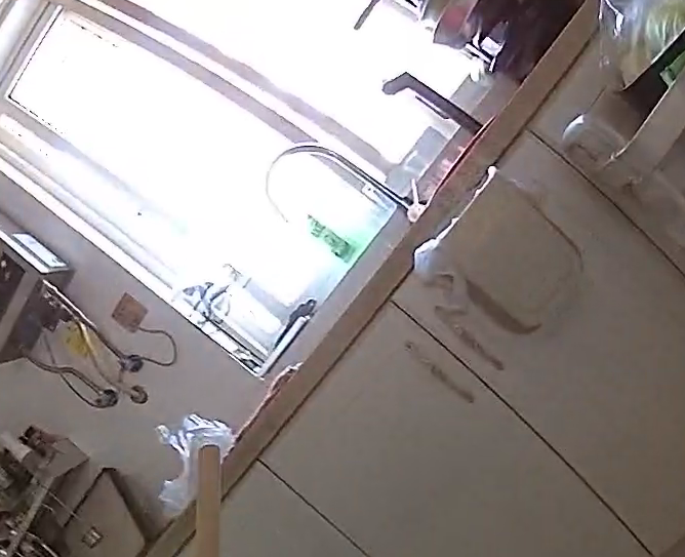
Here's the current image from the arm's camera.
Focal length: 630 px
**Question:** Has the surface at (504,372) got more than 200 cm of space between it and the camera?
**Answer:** no

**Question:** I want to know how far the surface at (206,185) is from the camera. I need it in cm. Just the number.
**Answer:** 175.7

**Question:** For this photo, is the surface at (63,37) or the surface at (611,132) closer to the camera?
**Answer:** surface at (611,132)

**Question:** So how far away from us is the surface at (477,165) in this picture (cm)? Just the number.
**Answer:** 99.2

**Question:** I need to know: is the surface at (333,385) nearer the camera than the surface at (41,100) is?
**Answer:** yes

